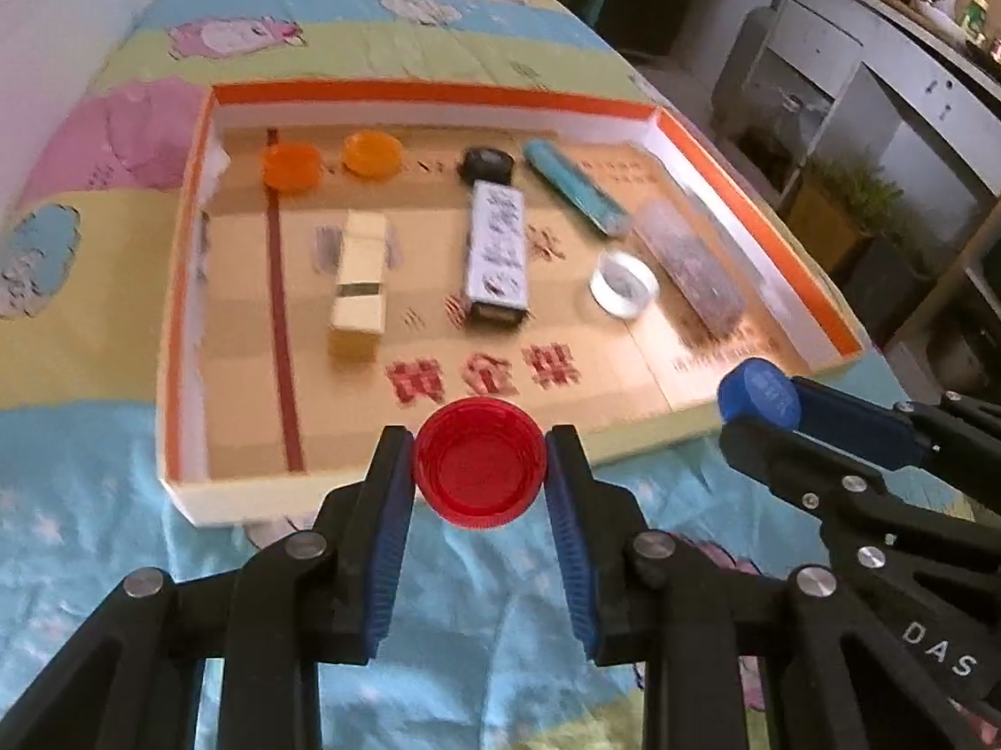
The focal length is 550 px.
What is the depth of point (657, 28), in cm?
205.7
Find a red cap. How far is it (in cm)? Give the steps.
Location: (480, 455)
Endpoints: (479, 398), (479, 528)
Apparent span = 528 − 398 = 130 px
Real span ≈ 3.0 cm
Distance from the camera = focal length × real span ÷ apparent span = 550 × 3.0 ÷ 130 = 12.7 cm
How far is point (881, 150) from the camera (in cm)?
121.7
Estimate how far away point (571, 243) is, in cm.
26.8
